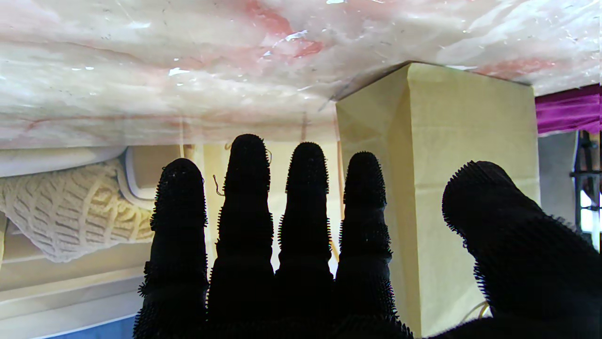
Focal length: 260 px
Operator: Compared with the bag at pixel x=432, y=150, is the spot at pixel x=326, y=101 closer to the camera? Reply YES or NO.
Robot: NO
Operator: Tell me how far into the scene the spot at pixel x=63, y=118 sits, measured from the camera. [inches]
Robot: 11.3 in
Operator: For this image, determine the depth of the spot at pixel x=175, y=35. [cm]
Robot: 15.5 cm
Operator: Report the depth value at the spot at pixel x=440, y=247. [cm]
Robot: 22.4 cm
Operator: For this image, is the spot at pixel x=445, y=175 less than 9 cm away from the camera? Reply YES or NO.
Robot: NO
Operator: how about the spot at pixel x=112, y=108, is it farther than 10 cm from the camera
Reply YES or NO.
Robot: YES
